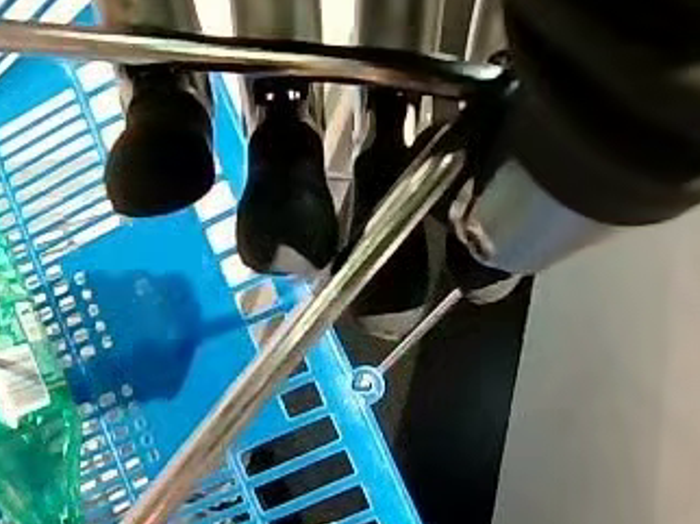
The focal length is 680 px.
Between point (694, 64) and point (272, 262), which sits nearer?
point (694, 64)

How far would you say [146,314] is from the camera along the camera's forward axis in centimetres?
40.2

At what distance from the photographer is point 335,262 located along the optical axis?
0.378 ft

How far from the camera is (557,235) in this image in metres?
0.092

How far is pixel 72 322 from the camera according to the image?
0.408 metres

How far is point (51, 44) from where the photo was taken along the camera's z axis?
104mm

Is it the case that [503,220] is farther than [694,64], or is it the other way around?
[503,220]

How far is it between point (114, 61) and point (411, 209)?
2.10 inches

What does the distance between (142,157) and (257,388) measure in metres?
0.043

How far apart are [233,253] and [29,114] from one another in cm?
14.3

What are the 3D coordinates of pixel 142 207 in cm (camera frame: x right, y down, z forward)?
(-3.6, -0.9, 11.4)

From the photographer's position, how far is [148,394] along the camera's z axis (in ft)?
1.322

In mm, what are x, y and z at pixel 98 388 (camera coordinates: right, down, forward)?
(-156, 78, 406)

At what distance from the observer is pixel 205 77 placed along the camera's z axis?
4.75 inches

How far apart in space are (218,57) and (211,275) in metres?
0.298

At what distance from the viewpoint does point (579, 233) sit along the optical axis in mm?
91

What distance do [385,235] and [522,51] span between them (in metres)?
0.041

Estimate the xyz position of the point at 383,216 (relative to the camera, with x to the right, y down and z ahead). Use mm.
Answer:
(5, -7, 105)

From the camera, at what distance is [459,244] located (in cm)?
11.7

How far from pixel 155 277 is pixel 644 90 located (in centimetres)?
36.8
